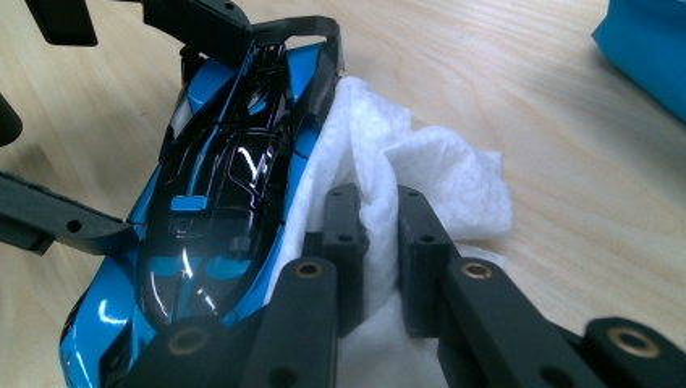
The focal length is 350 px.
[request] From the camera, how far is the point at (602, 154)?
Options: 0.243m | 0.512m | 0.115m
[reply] 0.115m
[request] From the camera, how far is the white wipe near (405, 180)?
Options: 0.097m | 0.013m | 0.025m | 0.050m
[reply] 0.097m
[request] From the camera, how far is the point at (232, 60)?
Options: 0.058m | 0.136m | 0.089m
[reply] 0.136m
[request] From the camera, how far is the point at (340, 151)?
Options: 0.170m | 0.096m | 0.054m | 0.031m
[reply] 0.096m
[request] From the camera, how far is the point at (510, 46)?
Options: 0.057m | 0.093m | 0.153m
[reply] 0.153m
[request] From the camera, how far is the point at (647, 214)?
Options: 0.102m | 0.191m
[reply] 0.102m
